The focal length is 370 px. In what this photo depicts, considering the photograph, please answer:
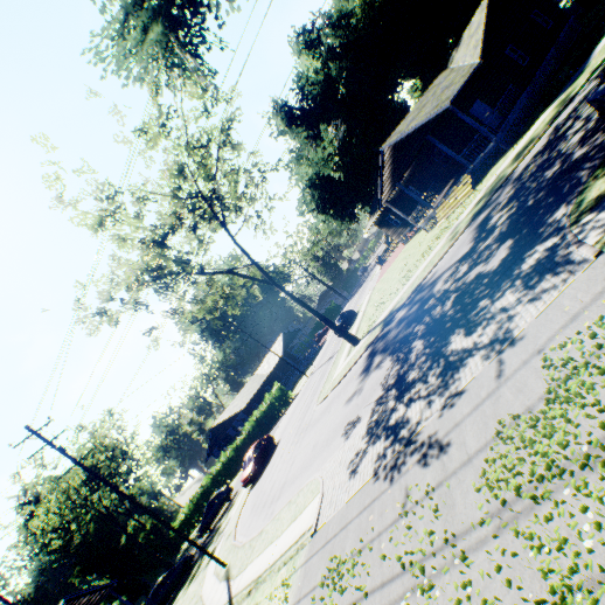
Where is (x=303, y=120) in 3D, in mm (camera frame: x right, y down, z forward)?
(247, -20015, 41721)

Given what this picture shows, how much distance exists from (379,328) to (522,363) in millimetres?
15546

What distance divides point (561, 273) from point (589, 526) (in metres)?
5.18

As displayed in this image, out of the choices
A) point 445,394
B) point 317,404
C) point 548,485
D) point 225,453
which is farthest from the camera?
point 225,453

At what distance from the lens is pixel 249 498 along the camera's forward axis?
26.6 meters

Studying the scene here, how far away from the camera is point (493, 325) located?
856 cm

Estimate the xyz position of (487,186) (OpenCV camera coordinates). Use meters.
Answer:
(10.13, -6.31, 19.81)

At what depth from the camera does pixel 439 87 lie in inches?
1016

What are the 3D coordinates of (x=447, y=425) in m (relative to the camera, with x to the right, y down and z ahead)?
(3.09, 2.60, 7.64)

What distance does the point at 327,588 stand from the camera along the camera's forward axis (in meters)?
7.93

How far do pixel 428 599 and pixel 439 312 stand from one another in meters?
9.62

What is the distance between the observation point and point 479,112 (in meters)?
25.6

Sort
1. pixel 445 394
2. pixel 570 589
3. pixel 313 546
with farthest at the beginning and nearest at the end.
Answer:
pixel 313 546 > pixel 445 394 > pixel 570 589

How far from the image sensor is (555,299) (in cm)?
695

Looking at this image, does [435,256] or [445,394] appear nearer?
[445,394]

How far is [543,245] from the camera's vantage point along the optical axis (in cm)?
884

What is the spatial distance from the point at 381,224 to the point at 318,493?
33534 mm

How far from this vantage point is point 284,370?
65743 millimetres

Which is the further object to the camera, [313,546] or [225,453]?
[225,453]

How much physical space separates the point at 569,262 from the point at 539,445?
13.8 feet

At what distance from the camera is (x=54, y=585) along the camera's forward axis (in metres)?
76.0

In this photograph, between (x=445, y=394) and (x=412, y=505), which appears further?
(x=445, y=394)

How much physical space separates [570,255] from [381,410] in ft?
23.7
